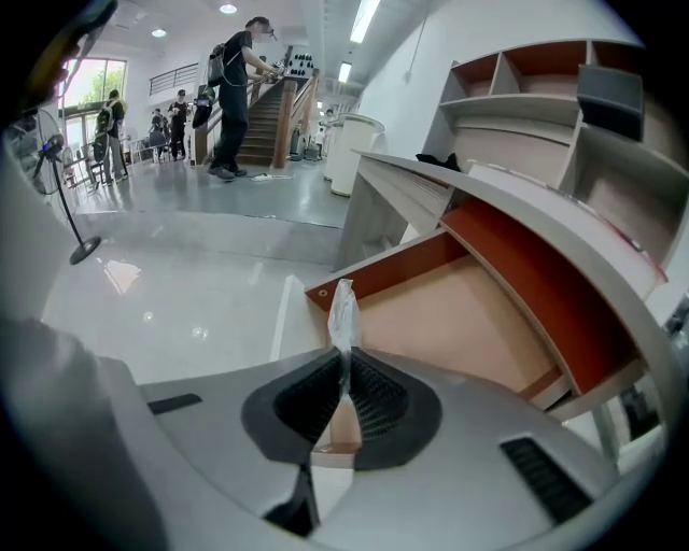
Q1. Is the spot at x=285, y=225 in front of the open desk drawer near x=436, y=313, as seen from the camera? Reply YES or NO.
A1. NO

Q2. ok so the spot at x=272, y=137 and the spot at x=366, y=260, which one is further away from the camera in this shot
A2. the spot at x=272, y=137

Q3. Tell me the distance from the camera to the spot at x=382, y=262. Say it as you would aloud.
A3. twenty centimetres

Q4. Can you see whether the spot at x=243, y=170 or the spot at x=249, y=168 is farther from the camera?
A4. the spot at x=249, y=168

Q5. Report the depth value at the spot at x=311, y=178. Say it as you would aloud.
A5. two hundred one centimetres

